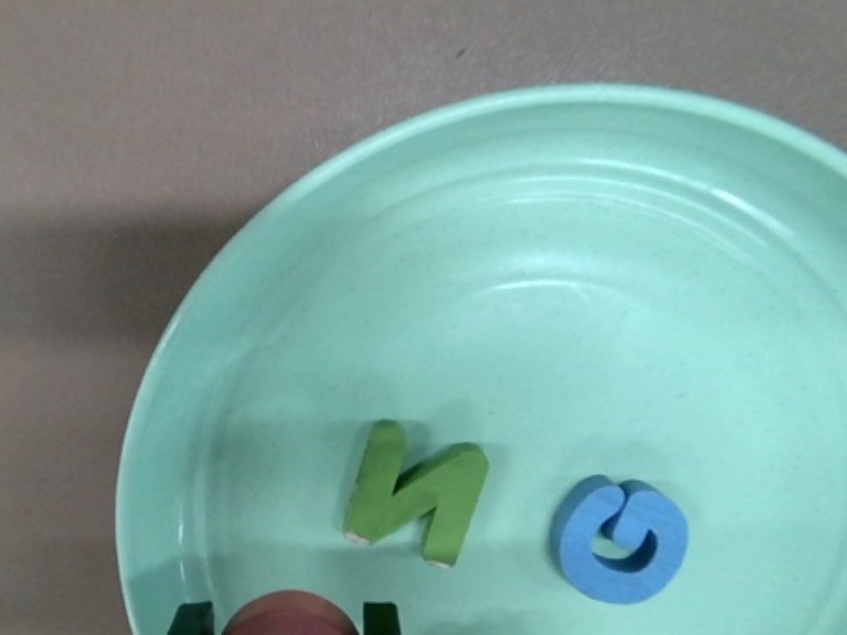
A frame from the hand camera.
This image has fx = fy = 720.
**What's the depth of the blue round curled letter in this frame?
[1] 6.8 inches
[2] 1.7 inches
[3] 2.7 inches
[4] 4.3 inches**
[1]

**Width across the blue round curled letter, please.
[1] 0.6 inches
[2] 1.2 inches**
[2]

